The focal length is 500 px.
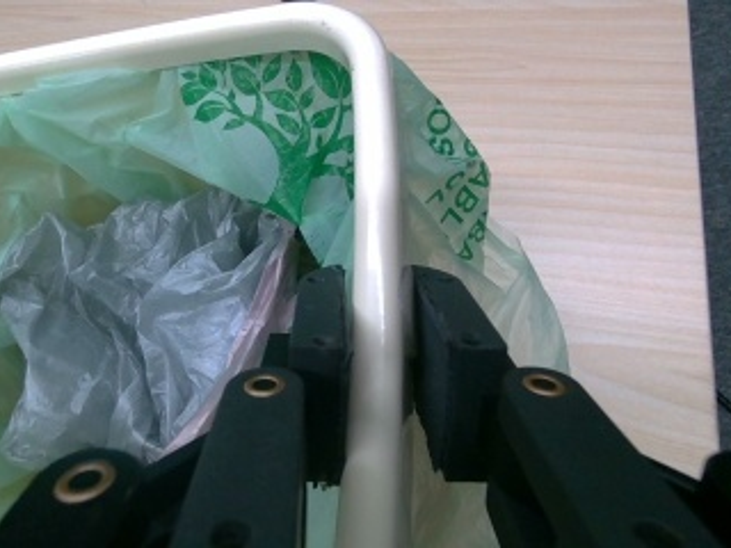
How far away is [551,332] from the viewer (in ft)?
0.738

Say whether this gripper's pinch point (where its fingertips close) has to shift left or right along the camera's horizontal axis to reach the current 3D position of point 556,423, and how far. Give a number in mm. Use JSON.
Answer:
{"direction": "right", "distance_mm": 23}

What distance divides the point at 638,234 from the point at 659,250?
11mm

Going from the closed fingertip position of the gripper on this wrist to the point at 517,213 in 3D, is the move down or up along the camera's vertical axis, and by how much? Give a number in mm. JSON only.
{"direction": "up", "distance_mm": 37}

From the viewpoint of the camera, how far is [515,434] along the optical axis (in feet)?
0.214

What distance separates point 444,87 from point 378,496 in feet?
0.900

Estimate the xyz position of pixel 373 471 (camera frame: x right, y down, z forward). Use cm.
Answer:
(0.1, 3.2, 8.0)

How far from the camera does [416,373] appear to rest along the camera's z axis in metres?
0.090

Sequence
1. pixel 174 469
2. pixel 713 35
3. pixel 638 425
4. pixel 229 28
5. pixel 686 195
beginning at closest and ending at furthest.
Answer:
pixel 174 469
pixel 229 28
pixel 638 425
pixel 686 195
pixel 713 35

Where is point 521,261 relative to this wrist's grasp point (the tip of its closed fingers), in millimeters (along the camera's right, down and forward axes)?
(73, -12, 129)

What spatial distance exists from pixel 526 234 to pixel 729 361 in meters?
0.788

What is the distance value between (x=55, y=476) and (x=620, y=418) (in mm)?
209

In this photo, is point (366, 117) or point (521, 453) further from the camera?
point (366, 117)

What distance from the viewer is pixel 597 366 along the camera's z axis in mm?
218

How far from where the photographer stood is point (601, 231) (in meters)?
0.247

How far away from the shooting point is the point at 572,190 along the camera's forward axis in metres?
0.259

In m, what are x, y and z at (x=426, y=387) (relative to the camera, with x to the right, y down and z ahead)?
(0.010, 0.019, 0.085)

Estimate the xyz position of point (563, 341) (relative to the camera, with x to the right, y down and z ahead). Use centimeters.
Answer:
(8.6, 3.0, 22.4)

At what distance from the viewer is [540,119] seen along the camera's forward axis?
0.926 ft

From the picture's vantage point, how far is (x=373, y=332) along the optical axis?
3.51 inches

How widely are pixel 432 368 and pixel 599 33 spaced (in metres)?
0.303

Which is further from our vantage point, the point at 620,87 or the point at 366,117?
the point at 620,87

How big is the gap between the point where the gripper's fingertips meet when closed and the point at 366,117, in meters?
0.044

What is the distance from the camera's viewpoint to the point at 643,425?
0.205 meters

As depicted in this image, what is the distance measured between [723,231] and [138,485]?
1097 mm

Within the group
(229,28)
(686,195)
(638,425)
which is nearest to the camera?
(229,28)

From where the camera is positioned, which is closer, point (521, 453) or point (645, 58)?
point (521, 453)
